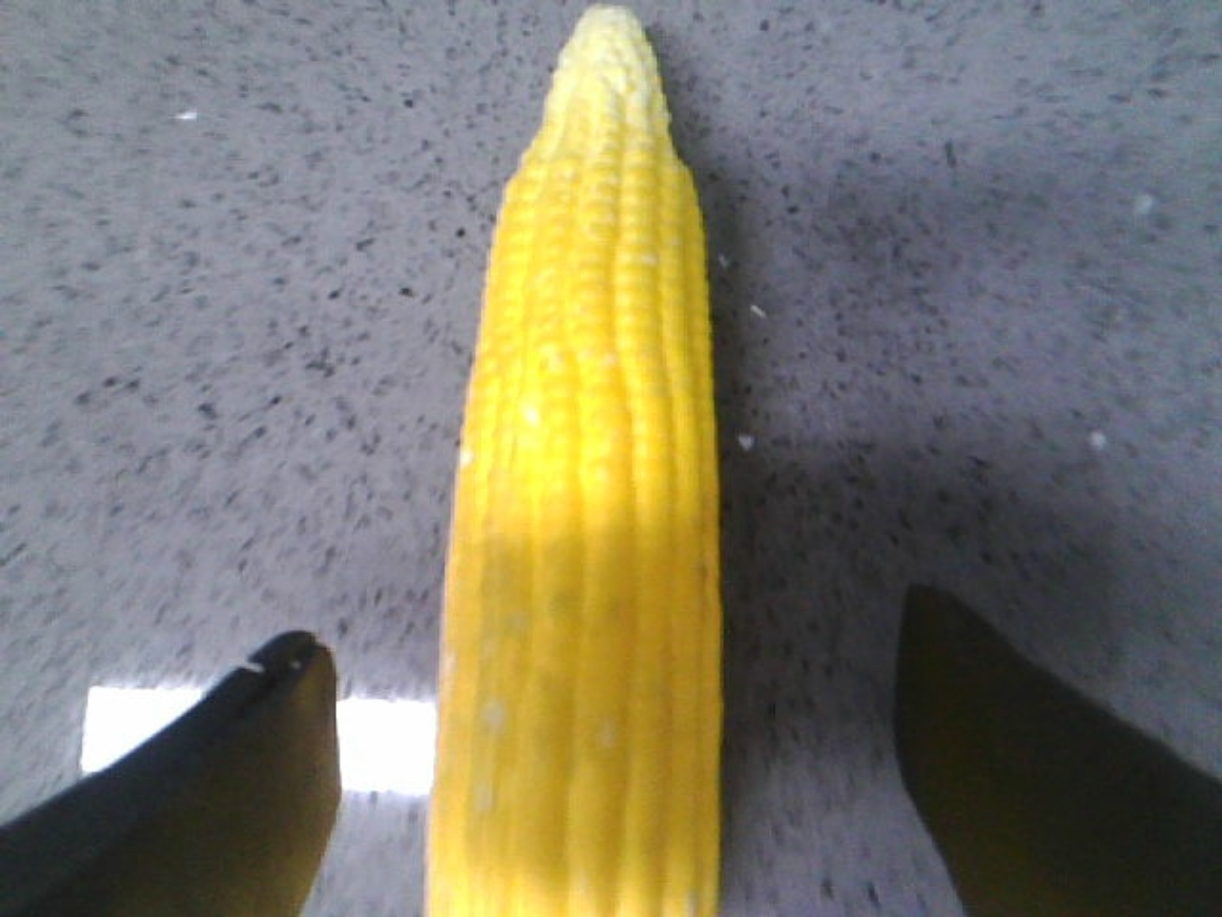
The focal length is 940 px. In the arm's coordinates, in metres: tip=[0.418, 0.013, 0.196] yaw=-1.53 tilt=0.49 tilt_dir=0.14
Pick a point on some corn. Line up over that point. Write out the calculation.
Corn: pixel (579, 730)
Where the gripper would land: (640, 662)
Error right in the image ≈ -0.010 m
Error up in the image ≈ -0.011 m
Image right, in the arm's axes = (cos(yaw), sin(yaw)) = (cos(-1.53), sin(-1.53)) = (0.041, -0.999)
Image up, in the arm's axes = (-sin(yaw), cos(yaw)) = (0.999, 0.041)
Move = error right × image right + error up × image up = -0.010 × (0.041, -0.999) + (-0.011) × (0.999, 0.041) = (-0.011, 0.010) m
New position = tip + move = (0.418, 0.013) + (-0.011, 0.010) = (0.407, 0.023) m
Distance to move = √((-0.011)² + 0.010²) = 0.015 m
Lined up to begin with (within 0.02 m)? 0.015 < 0.02, so yes
